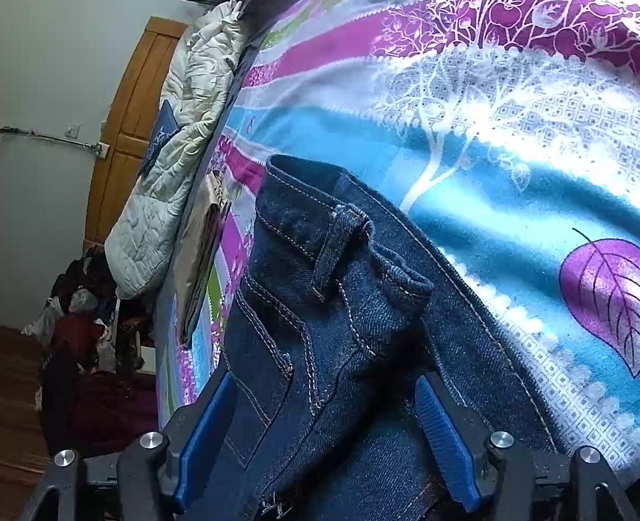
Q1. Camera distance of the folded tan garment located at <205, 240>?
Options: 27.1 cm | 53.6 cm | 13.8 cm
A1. 53.6 cm

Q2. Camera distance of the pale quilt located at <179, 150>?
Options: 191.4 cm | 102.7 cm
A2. 102.7 cm

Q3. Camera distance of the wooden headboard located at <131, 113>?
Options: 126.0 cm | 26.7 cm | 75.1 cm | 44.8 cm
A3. 126.0 cm

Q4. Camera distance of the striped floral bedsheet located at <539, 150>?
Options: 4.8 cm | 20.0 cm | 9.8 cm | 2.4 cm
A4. 9.8 cm

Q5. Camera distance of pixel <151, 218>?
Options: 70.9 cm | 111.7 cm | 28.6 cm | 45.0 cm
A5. 111.7 cm

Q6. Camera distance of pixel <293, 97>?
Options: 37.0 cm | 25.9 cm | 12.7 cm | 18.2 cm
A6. 37.0 cm

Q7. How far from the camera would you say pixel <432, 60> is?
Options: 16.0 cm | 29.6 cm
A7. 16.0 cm

